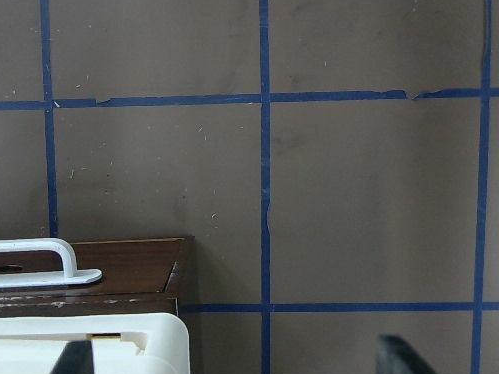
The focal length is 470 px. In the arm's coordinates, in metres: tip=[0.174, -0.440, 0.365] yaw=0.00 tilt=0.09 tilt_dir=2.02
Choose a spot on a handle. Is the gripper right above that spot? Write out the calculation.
Handle: pixel (56, 245)
Spot straight below the gripper: (224, 225)
Offset right in the image ≈ -0.141 m
Offset up in the image ≈ 0.003 m
Image right, in the arm's axes = (cos(yaw), sin(yaw)) = (cos(0.00), sin(0.00)) = (1.000, 0.000)
Image up, in the arm's axes = (-sin(yaw), cos(yaw)) = (0.000, 1.000)
Move = offset right × image right + offset up × image up = -0.141 × (1.000, 0.000) + 0.003 × (0.000, 1.000) = (-0.141, 0.003) m
Target = tip + move = (0.174, -0.440) + (-0.141, 0.003) = (0.033, -0.437) m
Distance to move = √((-0.141)² + 0.003²) = 0.141 m
Lined up (within 0.02 m)? 0.141 ≥ 0.02, so no
